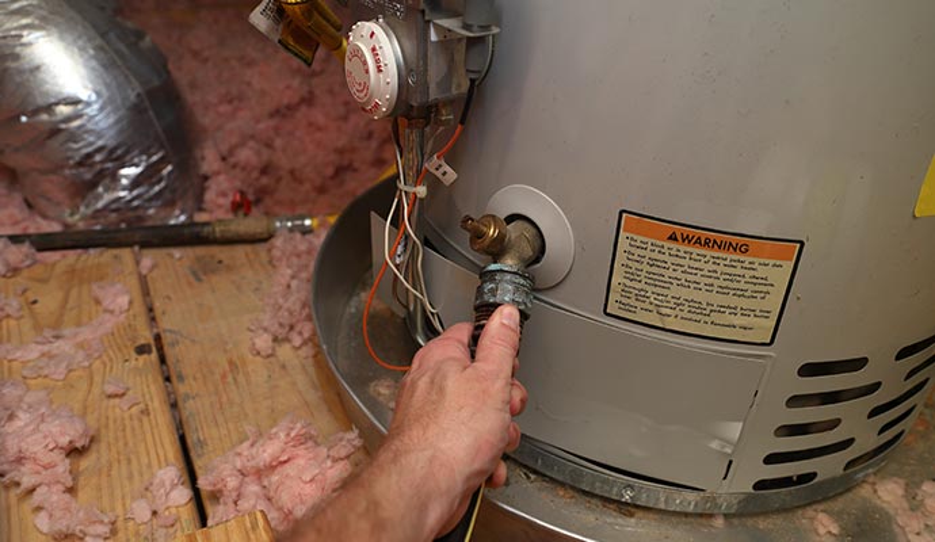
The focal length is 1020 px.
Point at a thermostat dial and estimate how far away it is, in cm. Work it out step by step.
Location: (371, 68)
Opposite edges: (365, 21), (378, 118)
Span in pixels = √((378 − 365)² + (118 − 21)²) = 98 px
Actual span ≈ 5.9 cm
Depth = focal length × actual span / span in pixels = 1020 × 5.9 / 98 = 61.4 cm
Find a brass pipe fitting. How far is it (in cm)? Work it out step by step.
Location: (504, 239)
Opposite edges: (461, 225), (542, 249)
Span in pixels = √((542 − 461)² + (249 − 225)²) = 84 px
Actual span ≈ 5.3 cm
Depth = focal length × actual span / span in pixels = 1020 × 5.3 / 84 = 64.4 cm
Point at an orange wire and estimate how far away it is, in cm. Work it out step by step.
Location: (392, 249)
Opposite edges: (370, 355), (460, 125)
Span in pixels = √((460 − 370)² + (355 − 125)²) = 247 px
Actual span ≈ 16.5 cm
Depth = focal length × actual span / span in pixels = 1020 × 16.5 / 247 = 68.1 cm
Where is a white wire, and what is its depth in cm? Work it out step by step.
Location: (411, 247)
Opposite edges: (395, 147), (438, 331)
Span in pixels = √((438 − 395)² + (331 − 147)²) = 189 px
Actual span ≈ 13.4 cm
Depth = focal length × actual span / span in pixels = 1020 × 13.4 / 189 = 72.3 cm
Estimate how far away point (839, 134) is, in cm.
55.8
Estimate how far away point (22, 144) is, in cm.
97.1
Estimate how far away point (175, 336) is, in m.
0.885
